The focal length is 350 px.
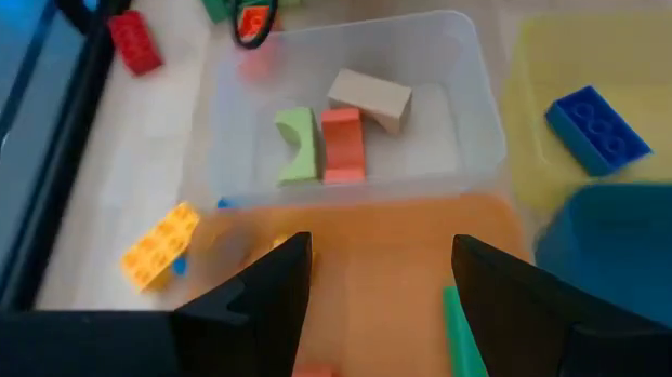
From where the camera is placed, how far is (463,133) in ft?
0.899

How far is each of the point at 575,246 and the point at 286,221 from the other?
16.5 cm

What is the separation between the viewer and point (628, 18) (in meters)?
0.226

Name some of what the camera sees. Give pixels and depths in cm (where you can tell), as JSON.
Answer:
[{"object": "clear tray", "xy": [474, 112]}, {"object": "orange tray", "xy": [371, 224], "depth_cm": 22.6}]

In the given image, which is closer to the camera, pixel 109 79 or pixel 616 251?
pixel 616 251

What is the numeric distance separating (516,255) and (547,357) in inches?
5.75

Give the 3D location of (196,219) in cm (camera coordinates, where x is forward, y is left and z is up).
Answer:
(25.6, 10.1, -2.3)

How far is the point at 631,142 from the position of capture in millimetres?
235

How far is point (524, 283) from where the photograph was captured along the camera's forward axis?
0.070 meters

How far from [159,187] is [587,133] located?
0.332 meters

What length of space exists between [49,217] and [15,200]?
0.034 meters

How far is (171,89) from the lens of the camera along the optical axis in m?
0.330

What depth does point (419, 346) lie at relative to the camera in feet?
0.738

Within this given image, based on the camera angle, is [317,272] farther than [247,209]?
Yes

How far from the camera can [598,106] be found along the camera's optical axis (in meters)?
0.250

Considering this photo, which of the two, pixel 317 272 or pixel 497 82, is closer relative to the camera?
pixel 317 272

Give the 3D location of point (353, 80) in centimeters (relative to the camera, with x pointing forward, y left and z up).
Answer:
(27.1, -1.3, 8.4)

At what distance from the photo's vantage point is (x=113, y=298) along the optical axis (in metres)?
0.263
